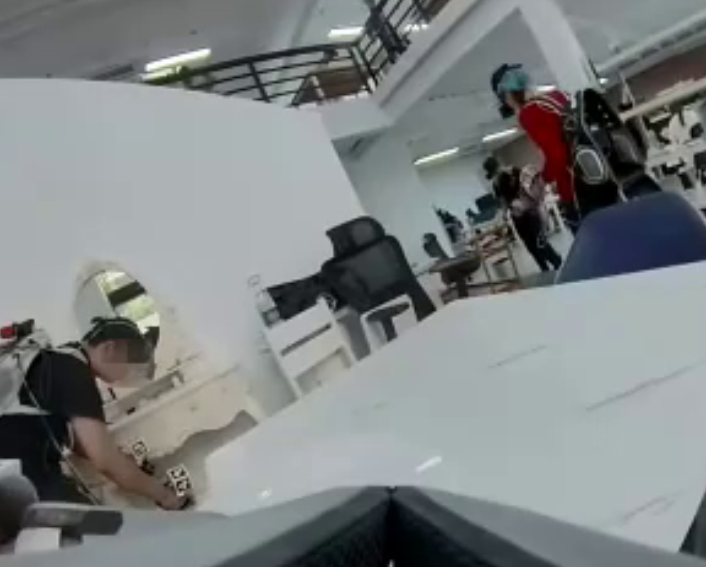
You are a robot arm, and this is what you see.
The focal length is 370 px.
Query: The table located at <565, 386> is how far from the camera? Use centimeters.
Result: Its depth is about 33.7 cm.
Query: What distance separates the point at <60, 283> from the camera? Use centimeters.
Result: Looks like 173.2 cm.
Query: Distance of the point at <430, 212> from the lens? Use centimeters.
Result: 532.1 cm, roughly.
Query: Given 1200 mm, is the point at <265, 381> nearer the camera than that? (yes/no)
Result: No.
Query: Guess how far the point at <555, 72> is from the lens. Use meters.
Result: The camera is 2.425 m from the point at <555, 72>.
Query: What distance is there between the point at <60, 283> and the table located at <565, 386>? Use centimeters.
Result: 226.0 cm or so.
